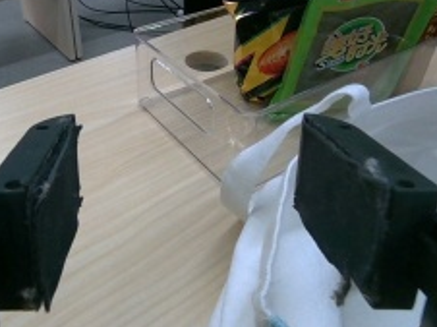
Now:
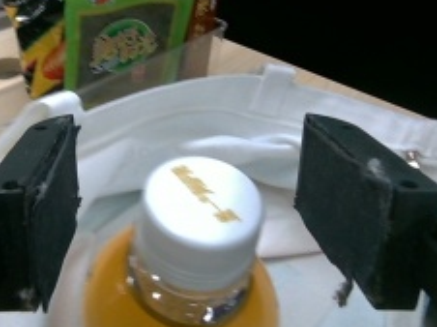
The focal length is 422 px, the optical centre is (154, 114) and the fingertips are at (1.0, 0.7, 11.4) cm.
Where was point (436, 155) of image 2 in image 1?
out of view
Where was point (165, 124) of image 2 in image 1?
[414, 129]
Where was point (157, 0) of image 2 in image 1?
out of view
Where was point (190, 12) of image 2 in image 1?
[433, 11]
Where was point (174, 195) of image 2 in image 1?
out of view
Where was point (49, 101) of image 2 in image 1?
[349, 91]
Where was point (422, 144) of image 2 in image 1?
out of view
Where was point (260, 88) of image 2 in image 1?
out of view
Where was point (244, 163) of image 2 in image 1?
out of view
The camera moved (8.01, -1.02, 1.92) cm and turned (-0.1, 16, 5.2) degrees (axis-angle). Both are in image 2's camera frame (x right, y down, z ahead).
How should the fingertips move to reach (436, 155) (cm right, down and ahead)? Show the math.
Match in image 1: out of view, so can't triangulate
Depth by eye ~ 28.1 cm
Right of the camera ~ 19.0 cm
Down from the camera ~ 2.8 cm
From the fingertips = (right, down, depth) - fingertips = (19.0, 2.8, 28.1) - (1.0, 0.7, 11.4) = (18.0, 2.1, 16.7) cm
Would closing now pinch that exact spot? no
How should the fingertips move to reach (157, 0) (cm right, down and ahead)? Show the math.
Match in image 1: out of view, so can't triangulate
Depth by eye ~ 32.2 cm
Right of the camera = (x - centre x) * depth / focal length = (157 - 154) * 32.2 / 422 = 0.2 cm
Down from the camera = (y - centre y) * depth / focal length = (0 - 114) * 32.2 / 422 = -8.7 cm
From the fingertips = (right, down, depth) - fingertips = (0.2, -8.7, 32.2) - (1.0, 0.7, 11.4) = (-0.8, -9.4, 20.8) cm
Would closing now pinch that exact spot? no
